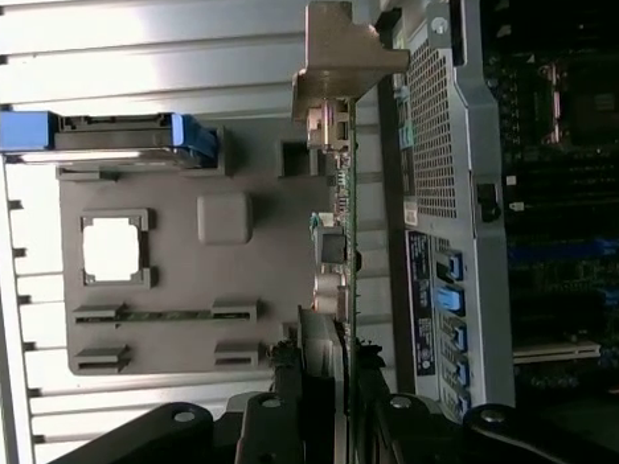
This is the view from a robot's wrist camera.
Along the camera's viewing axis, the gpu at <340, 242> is 153 millimeters out.
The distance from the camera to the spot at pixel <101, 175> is 385 millimeters.
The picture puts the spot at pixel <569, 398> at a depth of 426 millimeters.
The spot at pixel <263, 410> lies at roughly 106 millimeters from the camera.
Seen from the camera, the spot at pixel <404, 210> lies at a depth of 417 millimeters.
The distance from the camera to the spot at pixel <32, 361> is 435 millimeters.
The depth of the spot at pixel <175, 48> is 419 millimeters.
